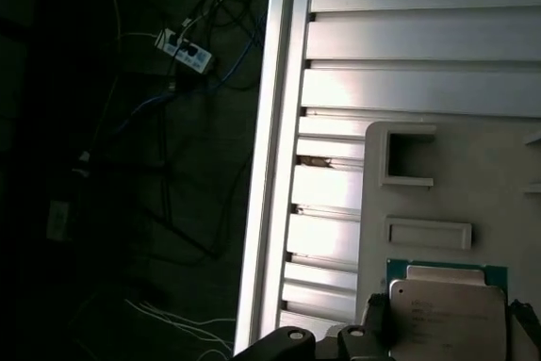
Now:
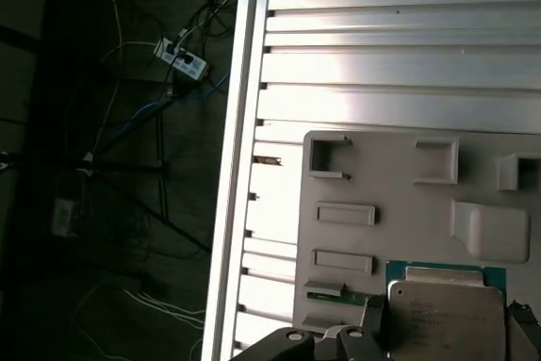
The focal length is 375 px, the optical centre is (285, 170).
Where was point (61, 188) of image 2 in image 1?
[56, 189]
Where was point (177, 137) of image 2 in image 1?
[180, 134]
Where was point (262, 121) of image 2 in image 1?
[306, 109]
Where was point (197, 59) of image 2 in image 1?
[202, 51]
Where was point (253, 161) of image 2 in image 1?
[295, 162]
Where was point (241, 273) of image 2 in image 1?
[279, 306]
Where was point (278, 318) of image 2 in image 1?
out of view
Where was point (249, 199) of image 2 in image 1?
[290, 211]
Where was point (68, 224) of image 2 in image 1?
[64, 228]
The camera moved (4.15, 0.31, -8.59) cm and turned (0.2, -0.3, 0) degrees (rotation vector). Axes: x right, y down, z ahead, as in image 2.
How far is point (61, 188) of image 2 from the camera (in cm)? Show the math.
Same point in image 1: (56, 189)
Lens distortion: small
Without the rotation = (56, 189) rotated by (-0.2, 0.3, 0) degrees = (59, 190)
Shift in x = 59 - 61 = -2 px, too small to triangulate
Depth by eye ~ 143.9 cm
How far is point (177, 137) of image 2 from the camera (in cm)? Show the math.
Same point in image 1: (180, 134)
Lens distortion: small
Without the rotation = (180, 134) rotated by (-0.2, 0.3, 0) degrees = (182, 135)
Shift in x = 182 - 177 = 5 px, too small to triangulate
Depth by eye ~ 127.8 cm
